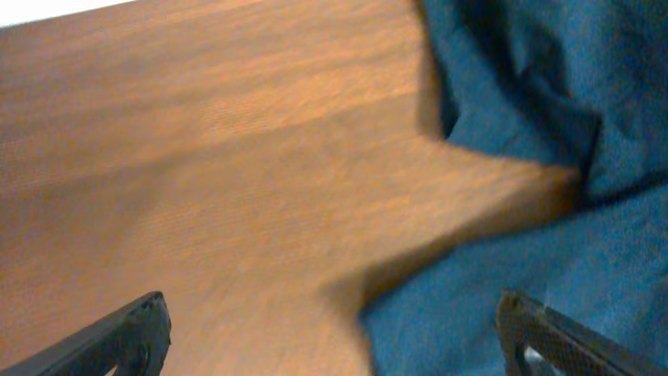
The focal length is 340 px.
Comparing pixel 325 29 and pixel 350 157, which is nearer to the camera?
pixel 350 157

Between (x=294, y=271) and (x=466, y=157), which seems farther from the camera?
(x=466, y=157)

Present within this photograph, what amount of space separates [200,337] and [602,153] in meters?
0.325

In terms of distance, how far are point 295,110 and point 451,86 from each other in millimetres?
130

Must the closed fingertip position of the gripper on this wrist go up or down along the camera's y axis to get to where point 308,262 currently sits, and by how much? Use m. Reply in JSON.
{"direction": "down", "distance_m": 0.022}

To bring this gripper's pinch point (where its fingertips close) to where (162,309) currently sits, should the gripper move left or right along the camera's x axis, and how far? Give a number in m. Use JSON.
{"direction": "left", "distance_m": 0.047}

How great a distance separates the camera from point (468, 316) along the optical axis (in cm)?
24.1

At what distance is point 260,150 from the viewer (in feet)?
0.899

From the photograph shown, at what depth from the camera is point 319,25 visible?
299 millimetres

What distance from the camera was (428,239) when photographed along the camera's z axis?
0.865 feet

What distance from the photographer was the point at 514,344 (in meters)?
0.087

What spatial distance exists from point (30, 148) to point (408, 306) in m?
0.320

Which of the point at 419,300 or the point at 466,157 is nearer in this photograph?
the point at 419,300

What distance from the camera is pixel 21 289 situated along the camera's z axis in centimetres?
24.6

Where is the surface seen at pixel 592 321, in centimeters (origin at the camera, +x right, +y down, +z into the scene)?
(18.5, 9.5, 24.1)

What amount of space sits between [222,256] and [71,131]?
0.163 metres

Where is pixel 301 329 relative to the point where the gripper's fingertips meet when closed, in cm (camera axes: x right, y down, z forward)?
(-2.4, 6.9, 15.2)

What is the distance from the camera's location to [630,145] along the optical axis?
25.4cm

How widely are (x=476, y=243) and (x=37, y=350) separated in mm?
327

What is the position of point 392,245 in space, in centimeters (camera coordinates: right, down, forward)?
(4.5, 4.4, 26.2)

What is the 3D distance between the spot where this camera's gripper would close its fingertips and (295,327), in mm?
169

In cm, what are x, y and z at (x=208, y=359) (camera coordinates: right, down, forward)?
(-9.1, 12.2, 24.0)

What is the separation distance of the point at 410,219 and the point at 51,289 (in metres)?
0.273

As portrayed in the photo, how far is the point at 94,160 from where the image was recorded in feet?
0.879

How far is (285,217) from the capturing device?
0.865 feet
